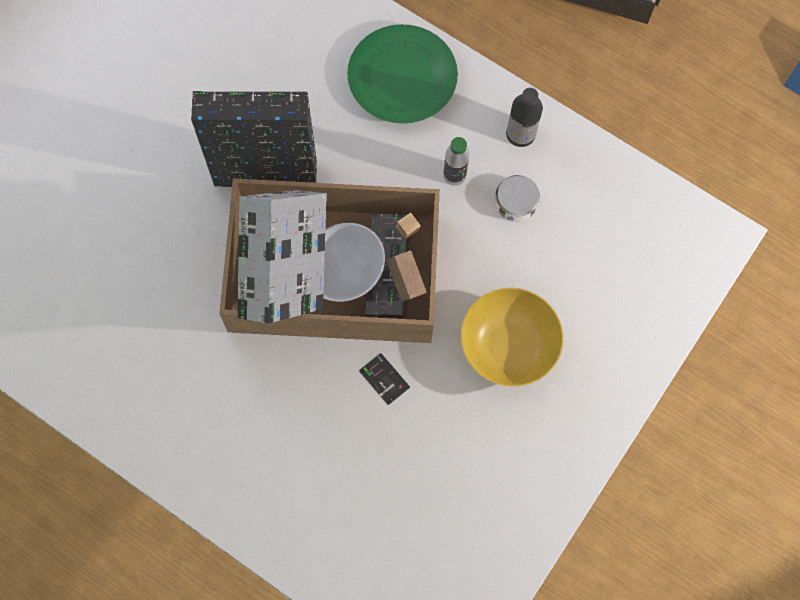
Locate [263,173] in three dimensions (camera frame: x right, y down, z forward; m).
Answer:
(-0.258, -0.239, 2.279)

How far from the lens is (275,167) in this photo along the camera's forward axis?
2.252 meters

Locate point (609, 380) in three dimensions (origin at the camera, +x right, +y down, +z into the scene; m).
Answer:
(0.387, 0.149, 2.232)

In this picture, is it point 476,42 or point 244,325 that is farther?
point 476,42

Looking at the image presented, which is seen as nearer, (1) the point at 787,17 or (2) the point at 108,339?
(2) the point at 108,339

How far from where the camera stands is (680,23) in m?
3.513

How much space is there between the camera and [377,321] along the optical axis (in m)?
2.137

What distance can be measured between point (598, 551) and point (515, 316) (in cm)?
104.1

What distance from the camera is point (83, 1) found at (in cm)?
246.0

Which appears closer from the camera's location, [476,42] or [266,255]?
[266,255]

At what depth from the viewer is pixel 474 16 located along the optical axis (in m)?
3.513

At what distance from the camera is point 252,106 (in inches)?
81.46

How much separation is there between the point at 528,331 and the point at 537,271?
122mm

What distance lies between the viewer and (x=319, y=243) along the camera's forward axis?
2121mm

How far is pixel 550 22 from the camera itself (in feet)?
11.515

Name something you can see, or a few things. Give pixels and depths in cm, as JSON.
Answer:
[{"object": "can", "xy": [517, 198], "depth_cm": 230.2}, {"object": "box", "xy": [406, 276], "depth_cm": 214.3}]

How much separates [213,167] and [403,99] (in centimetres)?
41.2

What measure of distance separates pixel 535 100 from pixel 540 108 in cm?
4.3
